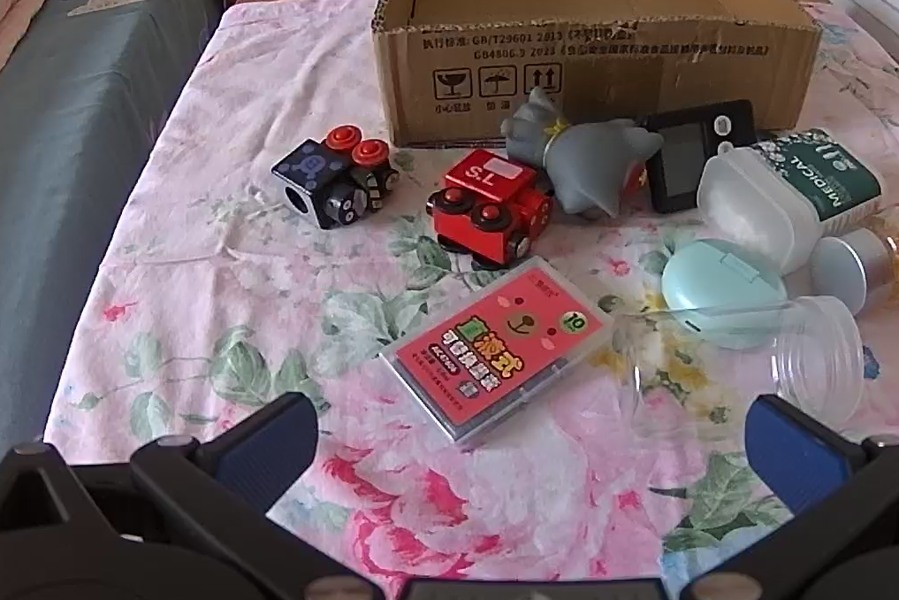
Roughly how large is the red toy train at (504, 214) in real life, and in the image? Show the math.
Physical size ≈ 5.0 cm
Opposite edges: (443, 187), (540, 231)
Apparent size = √((540 − 443)² + (231 − 187)²) = 107 px
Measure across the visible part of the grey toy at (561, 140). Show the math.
Physical size ≈ 7.1 cm
Opposite edges: (514, 111), (631, 185)
Apparent size = √((631 − 514)² + (185 − 111)²) = 138 px
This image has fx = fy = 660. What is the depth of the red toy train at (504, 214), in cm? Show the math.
Depth = focal length × physical size ÷ apparent size = 660 × 5.0 ÷ 107 = 30.8 cm
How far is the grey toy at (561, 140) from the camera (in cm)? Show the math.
Depth = focal length × physical size ÷ apparent size = 660 × 7.1 ÷ 138 = 34.0 cm
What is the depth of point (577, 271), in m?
0.312
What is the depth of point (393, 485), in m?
0.233
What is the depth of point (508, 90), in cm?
34.9
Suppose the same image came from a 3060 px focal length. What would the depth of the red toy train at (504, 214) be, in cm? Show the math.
Depth = focal length × physical size ÷ apparent size = 3060 × 5.0 ÷ 107 = 143.0 cm
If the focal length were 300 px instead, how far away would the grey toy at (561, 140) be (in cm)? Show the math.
Depth = focal length × physical size ÷ apparent size = 300 × 7.1 ÷ 138 = 15.4 cm
